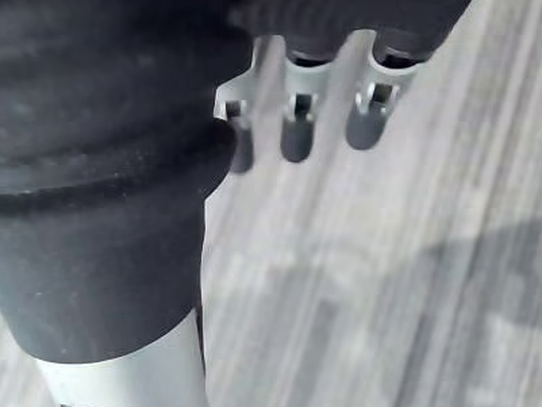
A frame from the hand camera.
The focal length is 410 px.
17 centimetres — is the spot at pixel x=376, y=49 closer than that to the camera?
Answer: Yes.
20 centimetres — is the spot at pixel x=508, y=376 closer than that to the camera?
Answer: No.
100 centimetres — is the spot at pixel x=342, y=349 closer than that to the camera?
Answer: Yes.
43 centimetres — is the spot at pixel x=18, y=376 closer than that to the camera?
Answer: No.
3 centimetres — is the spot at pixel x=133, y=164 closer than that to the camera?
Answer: No.
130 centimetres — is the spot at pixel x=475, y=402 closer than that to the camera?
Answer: Yes.
